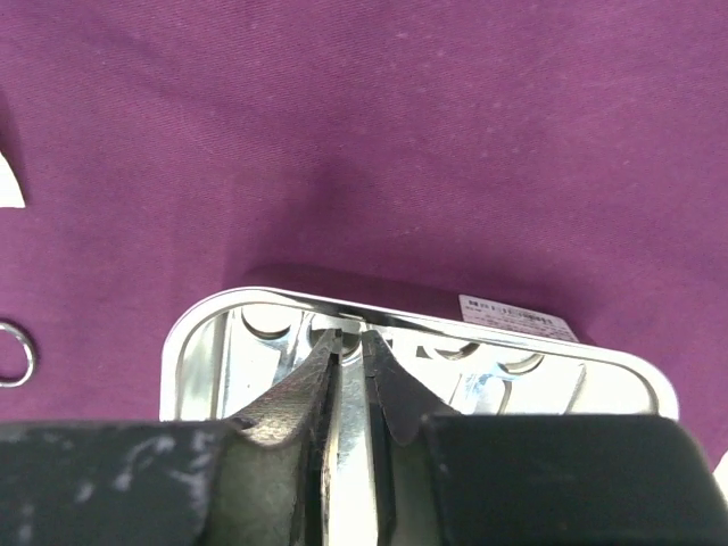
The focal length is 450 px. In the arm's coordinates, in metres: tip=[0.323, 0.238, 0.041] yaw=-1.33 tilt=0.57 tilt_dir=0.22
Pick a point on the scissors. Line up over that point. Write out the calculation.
Scissors: pixel (31, 357)
Spot straight below the gripper: (352, 312)
Error right in the image ≈ -0.126 m
Error up in the image ≈ -0.019 m
Image right, in the arm's axes = (cos(yaw), sin(yaw)) = (cos(-1.33), sin(-1.33)) = (0.238, -0.971)
Image up, in the arm's axes = (-sin(yaw), cos(yaw)) = (0.971, 0.238)
Move = error right × image right + error up × image up = -0.126 × (0.238, -0.971) + (-0.019) × (0.971, 0.238) = (-0.048, 0.118) m
New position = tip + move = (0.323, 0.238) + (-0.048, 0.118) = (0.275, 0.356) m
Distance to move = √((-0.048)² + 0.118²) = 0.127 m
Lined up before moving (within 0.02 m)? 0.127 ≥ 0.02, so no
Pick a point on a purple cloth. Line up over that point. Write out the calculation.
Purple cloth: pixel (524, 152)
Spot straight below the gripper: (352, 312)
Error right in the image ≈ 0.059 m
Error up in the image ≈ 0.060 m
Image right, in the arm's axes = (cos(yaw), sin(yaw)) = (cos(-1.33), sin(-1.33)) = (0.238, -0.971)
Image up, in the arm's axes = (-sin(yaw), cos(yaw)) = (0.971, 0.238)
Move = error right × image right + error up × image up = 0.059 × (0.238, -0.971) + 0.060 × (0.971, 0.238) = (0.072, -0.043) m
New position = tip + move = (0.323, 0.238) + (0.072, -0.043) = (0.395, 0.195) m
Distance to move = √(0.072² + (-0.043)²) = 0.084 m
Lined up before moving (within 0.02 m)? 0.084 ≥ 0.02, so no
